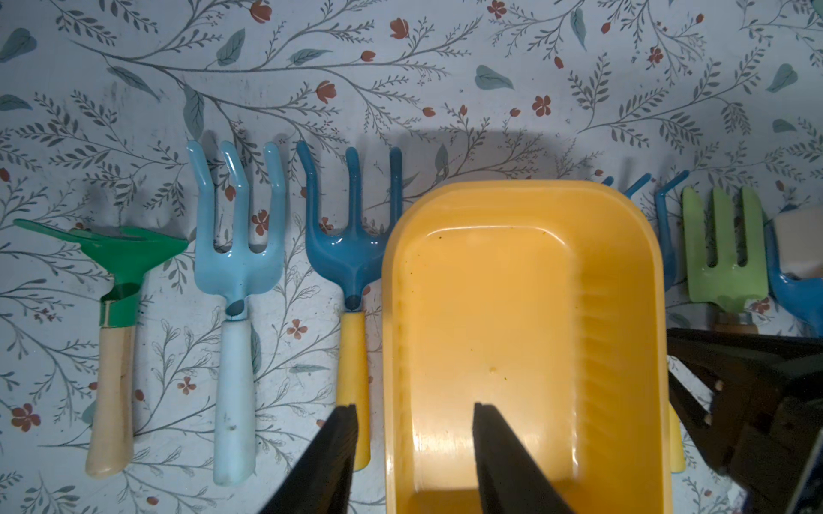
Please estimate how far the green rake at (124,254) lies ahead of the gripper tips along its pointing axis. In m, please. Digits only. 0.12
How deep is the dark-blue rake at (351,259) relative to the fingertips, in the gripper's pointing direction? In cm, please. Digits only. 13
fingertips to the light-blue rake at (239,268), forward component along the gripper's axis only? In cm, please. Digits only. 12
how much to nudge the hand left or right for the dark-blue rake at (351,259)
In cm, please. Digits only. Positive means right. -4
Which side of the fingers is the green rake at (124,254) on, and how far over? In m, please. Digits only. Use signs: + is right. -0.20
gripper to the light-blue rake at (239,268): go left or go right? left
